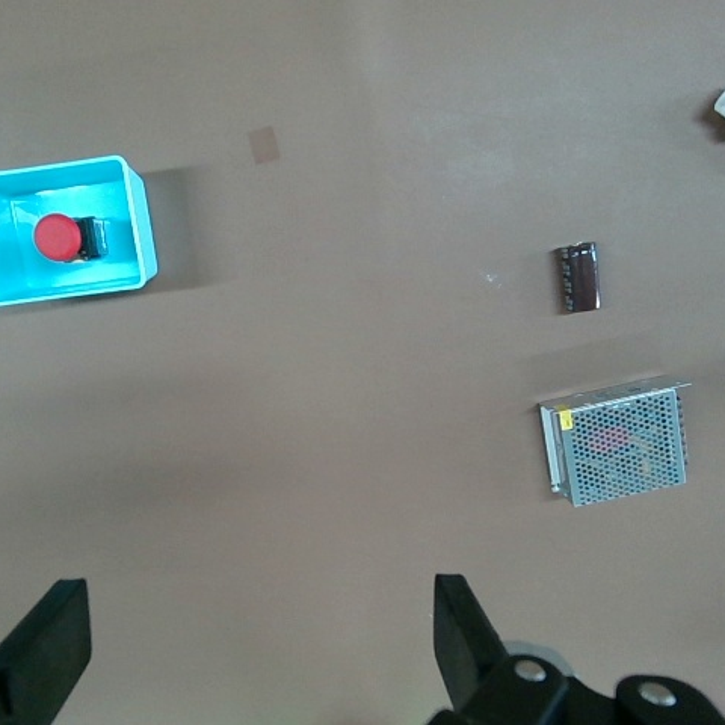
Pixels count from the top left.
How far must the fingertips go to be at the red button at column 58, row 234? 0.407 meters
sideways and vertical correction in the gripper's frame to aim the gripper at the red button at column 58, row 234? 0.191 meters left / 0.144 meters up
